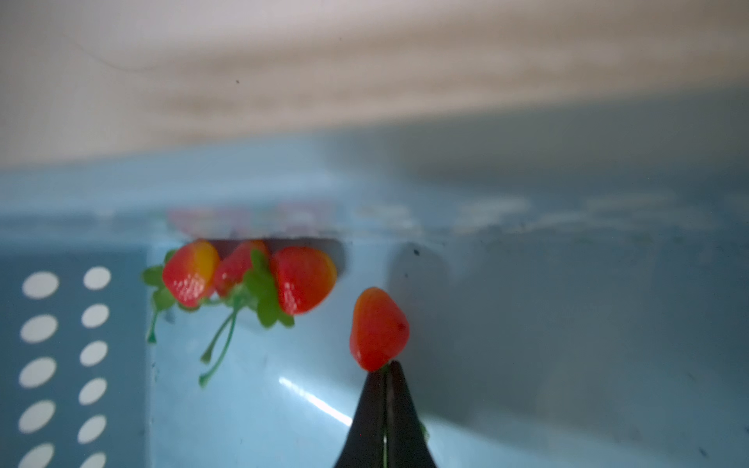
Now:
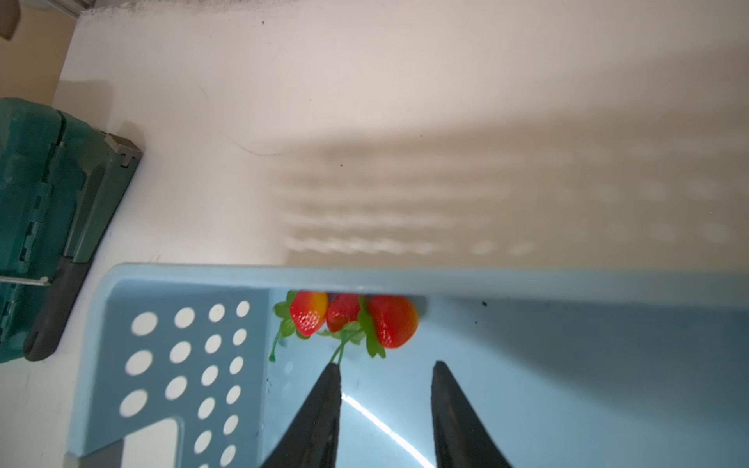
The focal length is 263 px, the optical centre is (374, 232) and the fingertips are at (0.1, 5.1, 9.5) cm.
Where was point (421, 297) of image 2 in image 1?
[338, 247]
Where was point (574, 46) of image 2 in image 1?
out of view
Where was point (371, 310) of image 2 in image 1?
[272, 268]
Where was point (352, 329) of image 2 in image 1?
[245, 294]
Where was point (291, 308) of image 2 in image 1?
[164, 273]
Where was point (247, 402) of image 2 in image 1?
[121, 397]
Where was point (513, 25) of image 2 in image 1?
out of view
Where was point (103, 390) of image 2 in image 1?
out of view
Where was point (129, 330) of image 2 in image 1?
out of view
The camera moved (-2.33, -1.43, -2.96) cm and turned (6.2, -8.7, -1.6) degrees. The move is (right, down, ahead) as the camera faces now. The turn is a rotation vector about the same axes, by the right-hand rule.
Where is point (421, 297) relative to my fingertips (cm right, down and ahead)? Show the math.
Same point in image 1: (338, 247)
Lens distortion: small
Corrected for the turn = (338, 247) rotated by (-6.2, 8.7, 1.6) degrees = (377, 275)
Parallax in x = 377 - 421 = -44 px
Pixels from centre = 377 - 374 = 3 px
Depth = (focal length * move right - pixels from centre * move ahead) / parallax = (263 * (-2.33) - 3 * (-2.96)) / (-44) = (-612.79 - (-8.88)) / (-44) = -603.91 / (-44) = 13.7 cm
Right of the camera ≈ 2.4 cm
Down from the camera ≈ 3.2 cm
From the fingertips = (right, down, depth) - fingertips = (2.4, 3.2, 13.7) - (0.1, 5.1, 9.5) = (2.3, -1.9, 4.2) cm
Is that point where the fingertips would close? no
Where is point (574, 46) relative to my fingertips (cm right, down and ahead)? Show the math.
Same point in image 1: out of view, so can't triangulate
Estimated depth ≈ 13.4 cm
Right of the camera ≈ 10.2 cm
Down from the camera ≈ -8.9 cm
From the fingertips = (right, down, depth) - fingertips = (10.2, -8.9, 13.4) - (0.1, 5.1, 9.5) = (10.1, -14.0, 3.9) cm
Is that point where the fingertips would close? no
